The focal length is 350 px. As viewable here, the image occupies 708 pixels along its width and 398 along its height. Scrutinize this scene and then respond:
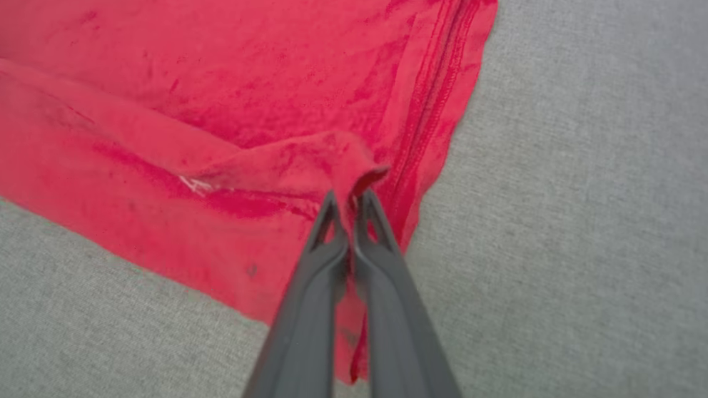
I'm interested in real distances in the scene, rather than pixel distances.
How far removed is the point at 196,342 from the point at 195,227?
0.051 metres

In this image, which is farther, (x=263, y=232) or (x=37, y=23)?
(x=37, y=23)

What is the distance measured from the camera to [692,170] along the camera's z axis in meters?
0.171

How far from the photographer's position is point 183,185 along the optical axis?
16.8cm

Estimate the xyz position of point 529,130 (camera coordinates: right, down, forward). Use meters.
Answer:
(0.091, -0.035, 0.179)

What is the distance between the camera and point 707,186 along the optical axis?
0.553 ft

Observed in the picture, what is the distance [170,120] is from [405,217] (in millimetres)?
124

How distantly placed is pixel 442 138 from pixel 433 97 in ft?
0.083

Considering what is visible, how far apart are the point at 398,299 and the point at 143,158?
15.5cm

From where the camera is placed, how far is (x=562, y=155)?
0.175m

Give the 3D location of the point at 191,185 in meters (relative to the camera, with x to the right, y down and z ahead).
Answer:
(-0.079, -0.007, 0.167)

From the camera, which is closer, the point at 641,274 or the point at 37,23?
the point at 641,274

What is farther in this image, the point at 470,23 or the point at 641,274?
the point at 470,23

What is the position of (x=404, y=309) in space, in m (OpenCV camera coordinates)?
(0.009, 0.021, 0.067)

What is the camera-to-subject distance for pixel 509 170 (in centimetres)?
17.3

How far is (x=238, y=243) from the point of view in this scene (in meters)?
0.160

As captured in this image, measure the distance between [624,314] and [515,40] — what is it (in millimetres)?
152

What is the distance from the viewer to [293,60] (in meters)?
0.195

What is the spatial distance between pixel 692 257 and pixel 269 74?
0.228m

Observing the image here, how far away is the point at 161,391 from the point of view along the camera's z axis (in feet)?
0.501

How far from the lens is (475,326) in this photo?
0.500ft
